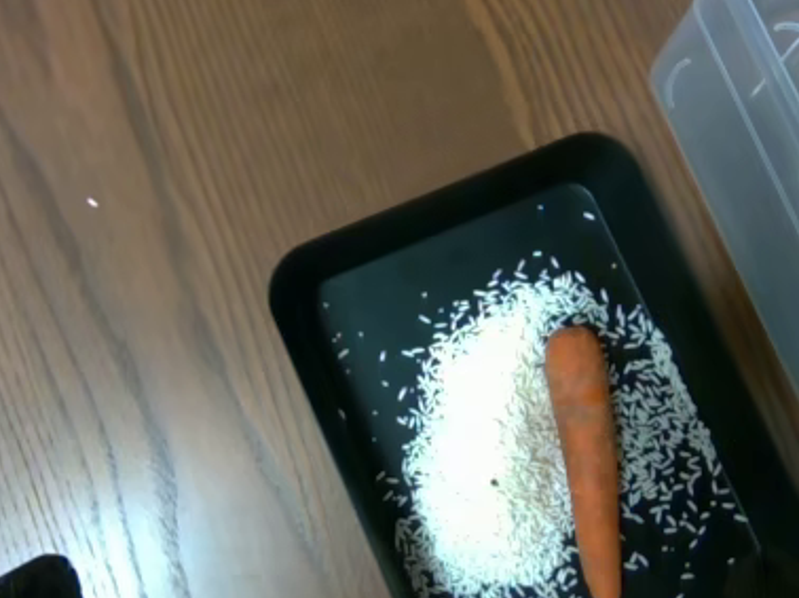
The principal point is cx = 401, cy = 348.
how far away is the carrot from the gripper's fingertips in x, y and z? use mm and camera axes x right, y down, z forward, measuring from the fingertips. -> [84, -23, 230]
